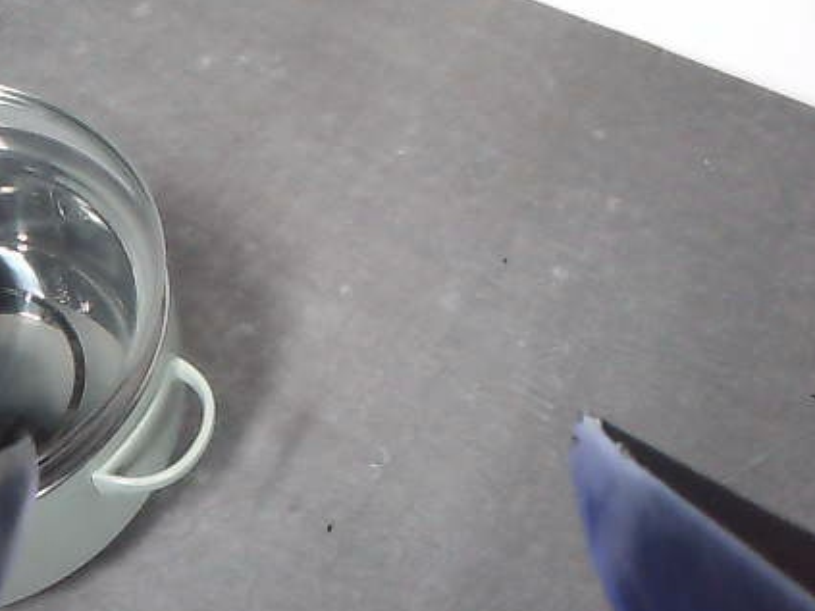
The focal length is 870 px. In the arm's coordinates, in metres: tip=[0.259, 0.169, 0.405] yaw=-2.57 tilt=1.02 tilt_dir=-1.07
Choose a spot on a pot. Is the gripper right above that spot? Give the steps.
Pot: pixel (89, 531)
Where the gripper would land: below the picture
Gap right in the picture ≈ -0.067 m
Gap up in the picture ≈ 0.095 m
Picture right, in the arm's axes = (cos(yaw), sin(yaw)) = (cos(-2.57), sin(-2.57)) = (-0.841, -0.541)
Picture up, in the arm's axes = (-sin(yaw), cos(yaw)) = (0.541, -0.841)
Move = gap right × picture right + gap up × picture up = -0.067 × (-0.841, -0.541) + 0.095 × (0.541, -0.841) = (0.108, -0.044) m
New position = tip + move = (0.259, 0.169) + (0.108, -0.044) = (0.367, 0.125) m
Length of the move = √(0.108² + (-0.044)²) = 0.117 m
Lined up (within 0.02 m)? 0.117 ≥ 0.02, so no
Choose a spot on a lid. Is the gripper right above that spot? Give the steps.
Lid: pixel (43, 251)
Where the gripper would land: below the picture
Gap right in the picture ≈ -0.119 m
Gap up in the picture ≈ 0.260 m
Picture right, in the arm's axes = (cos(yaw), sin(yaw)) = (cos(-2.57), sin(-2.57)) = (-0.841, -0.541)
Picture up, in the arm's axes = (-sin(yaw), cos(yaw)) = (0.541, -0.841)
Move = gap right × picture right + gap up × picture up = -0.119 × (-0.841, -0.541) + 0.260 × (0.541, -0.841) = (0.241, -0.154) m
New position = tip + move = (0.259, 0.169) + (0.241, -0.154) = (0.500, 0.015) m
Length of the move = √(0.241² + (-0.154)²) = 0.286 m
Lined up (within 0.02 m)? 0.286 ≥ 0.02, so no
